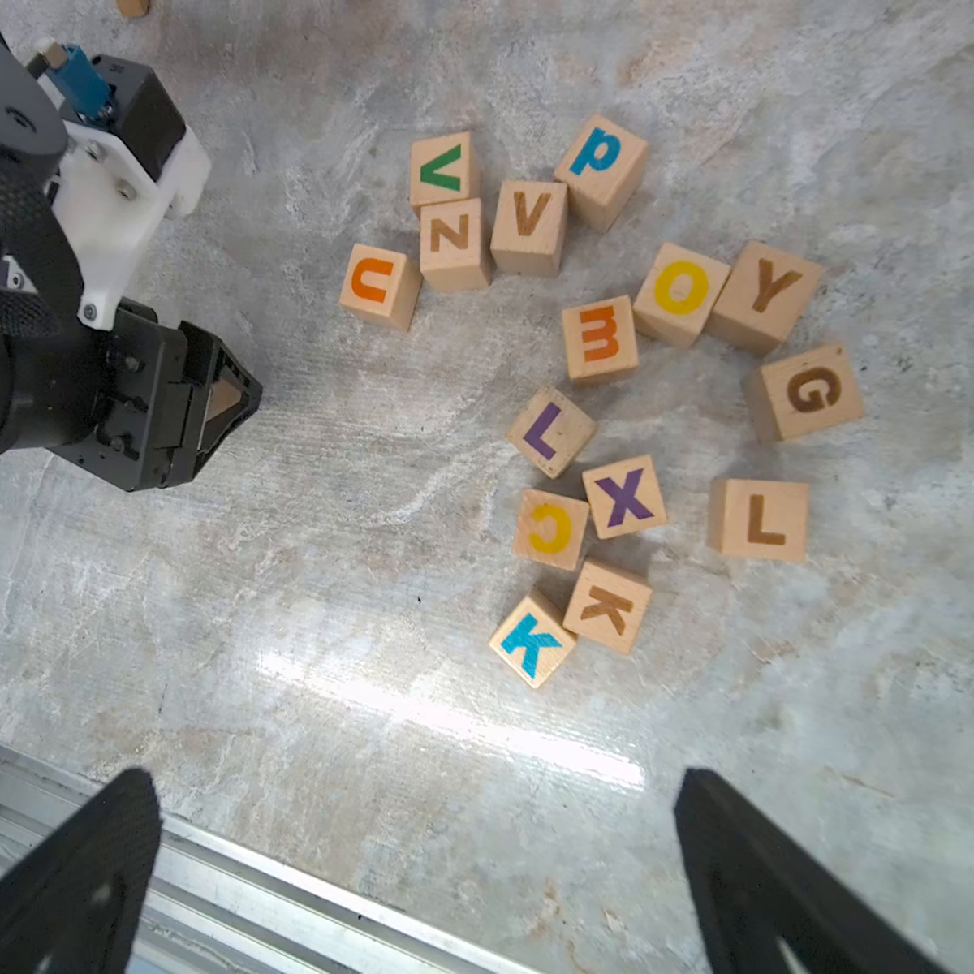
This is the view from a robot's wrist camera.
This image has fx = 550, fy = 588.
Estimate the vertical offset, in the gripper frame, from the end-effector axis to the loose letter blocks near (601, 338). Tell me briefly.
It's 1.4 inches up.
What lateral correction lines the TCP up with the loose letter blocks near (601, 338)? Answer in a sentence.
The left/right gap between the gripper fingers and the loose letter blocks near (601, 338) measures 2.9 inches right.
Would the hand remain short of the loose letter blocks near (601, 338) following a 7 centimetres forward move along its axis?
yes
